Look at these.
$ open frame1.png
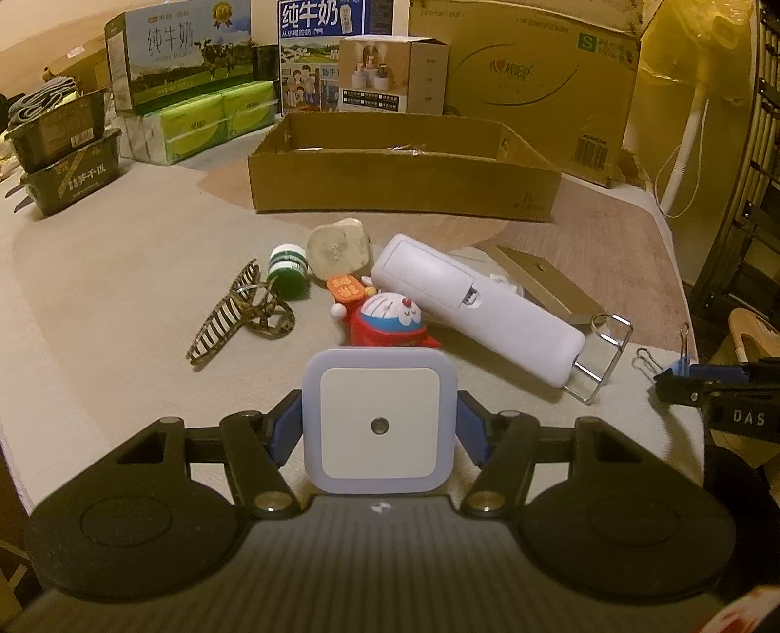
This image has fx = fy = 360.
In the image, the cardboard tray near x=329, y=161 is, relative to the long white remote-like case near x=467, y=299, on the left.
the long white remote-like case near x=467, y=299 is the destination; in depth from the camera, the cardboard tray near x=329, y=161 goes closer
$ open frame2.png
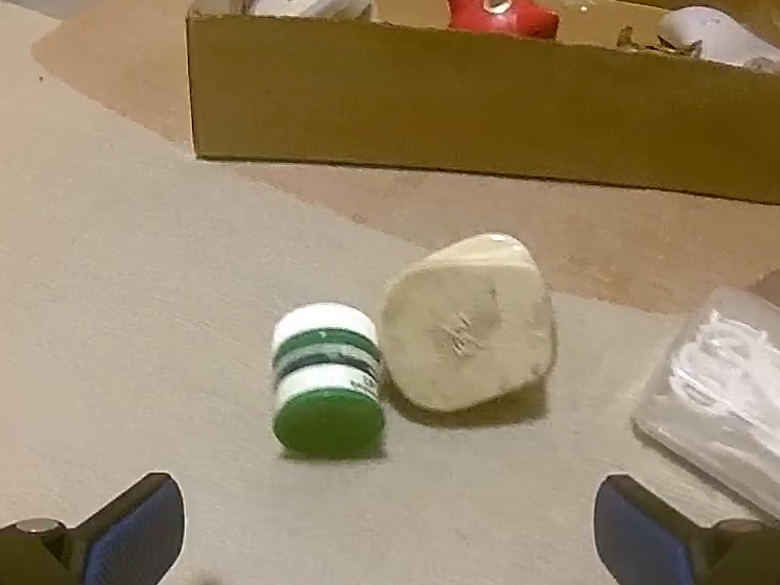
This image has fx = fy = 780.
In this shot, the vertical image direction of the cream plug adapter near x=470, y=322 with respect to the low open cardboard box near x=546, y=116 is down.
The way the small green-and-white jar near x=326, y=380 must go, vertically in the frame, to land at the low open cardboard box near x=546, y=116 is up.
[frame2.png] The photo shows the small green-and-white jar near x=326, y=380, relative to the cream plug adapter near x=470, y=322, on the left.
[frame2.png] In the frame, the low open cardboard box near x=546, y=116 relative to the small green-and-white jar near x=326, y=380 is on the right.
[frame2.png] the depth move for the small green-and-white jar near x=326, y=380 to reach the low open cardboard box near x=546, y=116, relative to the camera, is farther
